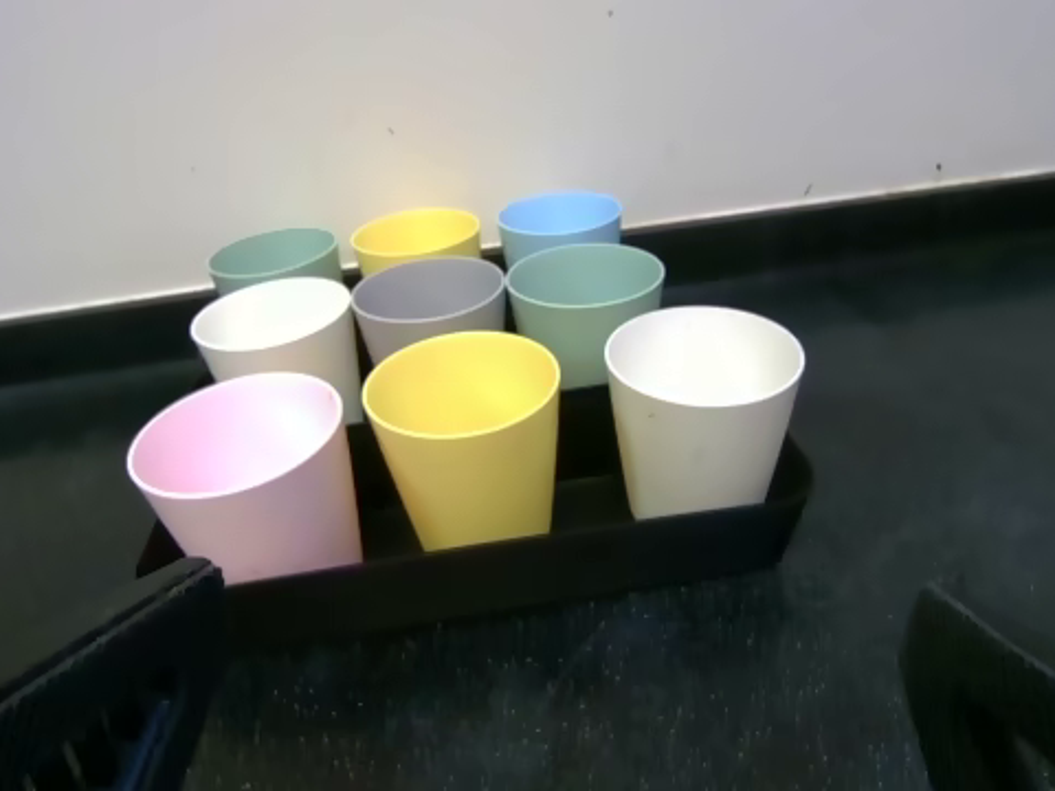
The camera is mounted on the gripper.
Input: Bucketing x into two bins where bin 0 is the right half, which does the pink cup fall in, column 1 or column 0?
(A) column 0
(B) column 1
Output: (B)
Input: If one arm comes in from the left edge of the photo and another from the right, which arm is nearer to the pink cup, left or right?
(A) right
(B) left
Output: (B)
